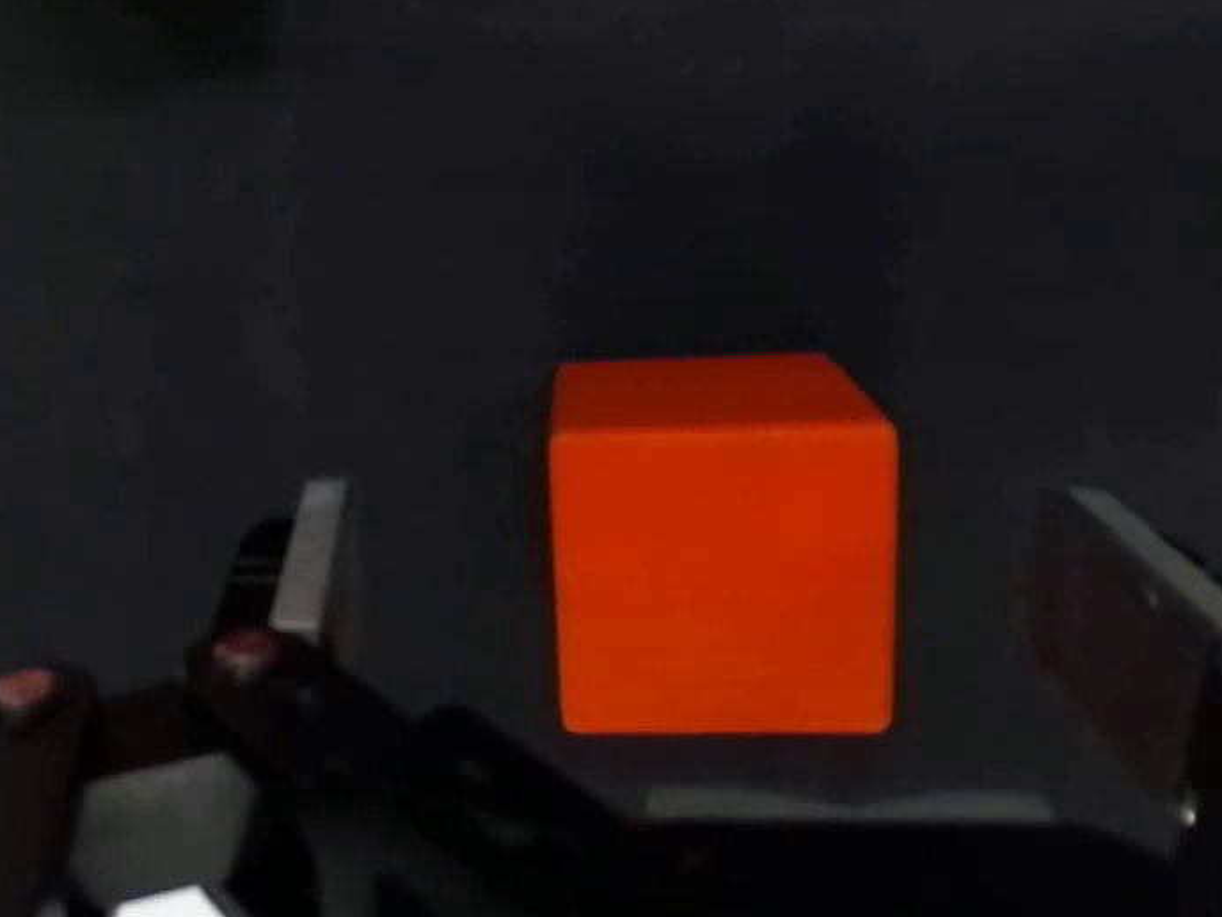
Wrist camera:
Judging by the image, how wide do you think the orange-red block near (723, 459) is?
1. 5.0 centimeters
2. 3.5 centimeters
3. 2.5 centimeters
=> 1
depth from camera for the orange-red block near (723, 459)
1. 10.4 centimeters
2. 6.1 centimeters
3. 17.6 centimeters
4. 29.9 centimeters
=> 3
